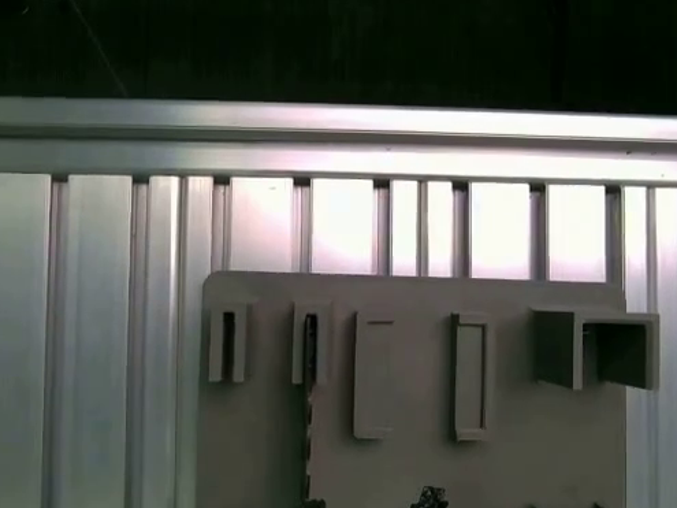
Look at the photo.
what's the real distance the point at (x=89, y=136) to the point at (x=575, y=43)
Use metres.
1.106 metres
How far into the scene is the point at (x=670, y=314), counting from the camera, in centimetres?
27.5 centimetres
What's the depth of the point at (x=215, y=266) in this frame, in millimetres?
265 millimetres
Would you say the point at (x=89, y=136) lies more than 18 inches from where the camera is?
no
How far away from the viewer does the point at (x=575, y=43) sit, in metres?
1.119 metres
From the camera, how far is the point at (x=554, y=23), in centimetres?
111.9 centimetres
